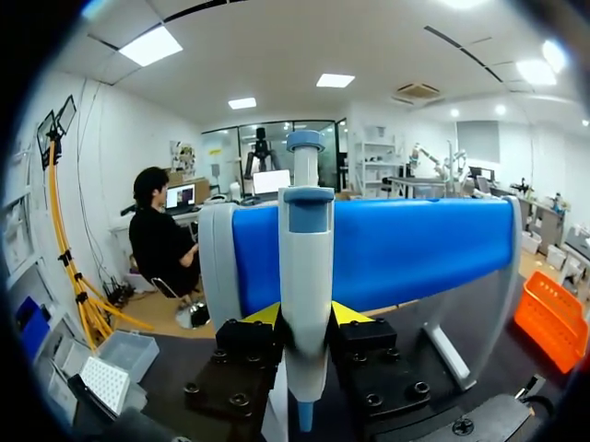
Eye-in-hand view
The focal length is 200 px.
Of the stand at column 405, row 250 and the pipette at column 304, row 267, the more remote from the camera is the stand.
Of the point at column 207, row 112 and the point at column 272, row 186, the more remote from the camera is the point at column 207, row 112.
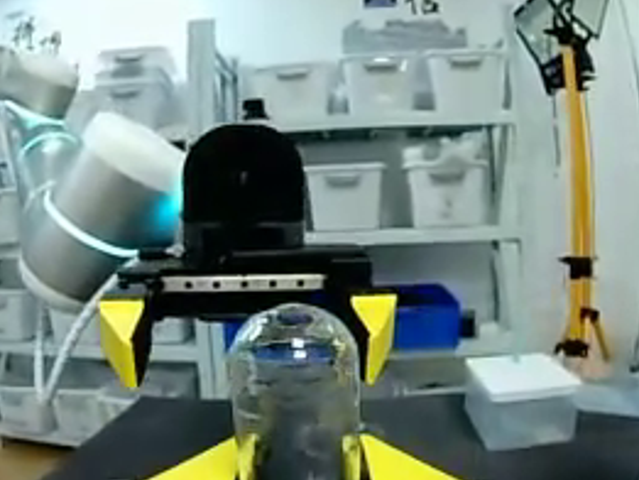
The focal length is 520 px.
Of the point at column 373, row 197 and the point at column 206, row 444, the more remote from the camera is the point at column 373, row 197.
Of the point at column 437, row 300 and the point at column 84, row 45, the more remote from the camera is the point at column 84, row 45.
